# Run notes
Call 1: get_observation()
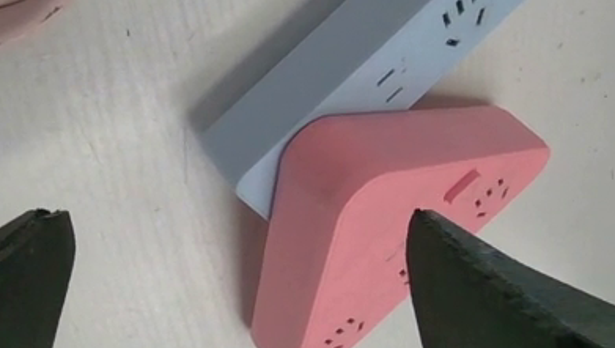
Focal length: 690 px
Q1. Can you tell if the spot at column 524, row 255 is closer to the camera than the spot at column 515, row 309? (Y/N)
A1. N.

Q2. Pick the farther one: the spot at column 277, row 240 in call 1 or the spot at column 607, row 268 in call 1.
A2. The spot at column 607, row 268 in call 1.

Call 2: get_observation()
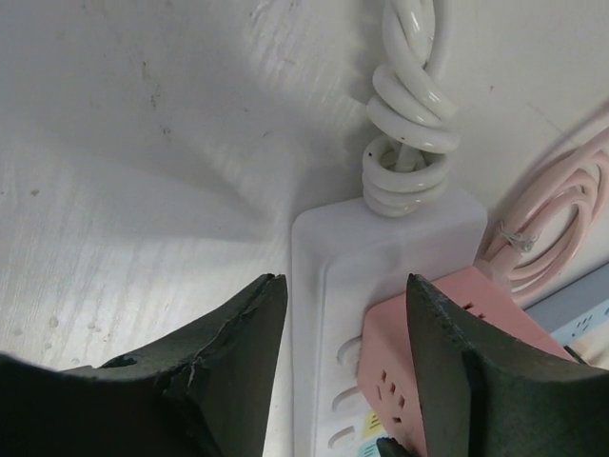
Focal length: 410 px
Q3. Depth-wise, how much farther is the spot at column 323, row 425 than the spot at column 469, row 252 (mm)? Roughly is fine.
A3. 31 millimeters.

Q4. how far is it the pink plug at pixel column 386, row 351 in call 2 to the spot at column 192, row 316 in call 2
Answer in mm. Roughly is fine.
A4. 80 millimeters.

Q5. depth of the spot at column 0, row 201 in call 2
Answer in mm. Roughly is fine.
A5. 124 millimeters.

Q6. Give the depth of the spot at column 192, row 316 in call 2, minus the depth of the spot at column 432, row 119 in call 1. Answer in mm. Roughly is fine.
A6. -84 millimeters.

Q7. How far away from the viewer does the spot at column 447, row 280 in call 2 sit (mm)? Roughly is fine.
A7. 178 millimeters.

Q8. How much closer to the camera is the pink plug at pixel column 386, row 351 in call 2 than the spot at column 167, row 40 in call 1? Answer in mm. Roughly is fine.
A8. 73 millimeters.

